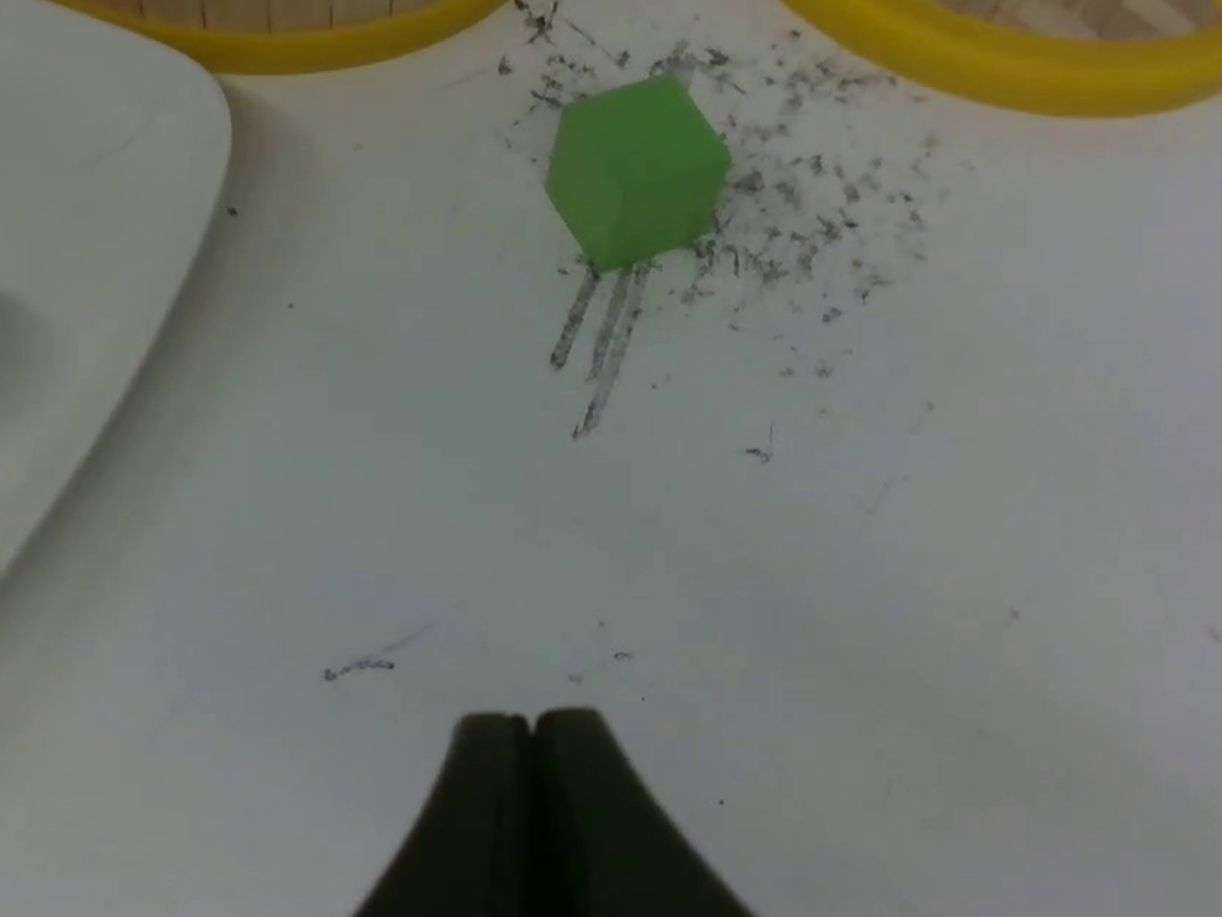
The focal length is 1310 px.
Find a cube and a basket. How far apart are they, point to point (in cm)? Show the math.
Cube: pixel (641, 153), depth ≈ 34.2 cm
Basket: pixel (1067, 19), depth ≈ 40.3 cm
Offset in the image plane ≈ 14.7 cm
Depth offset = 40.3 - 34.2 = 6.1 cm
Distance = sqrt(offset in the image plane^2 + depth offset^2) = sqrt(14.7^2 + 6.1^2) = 15.9 cm
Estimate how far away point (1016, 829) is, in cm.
30.0
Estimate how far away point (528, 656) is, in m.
0.309
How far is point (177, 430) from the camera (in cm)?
32.8
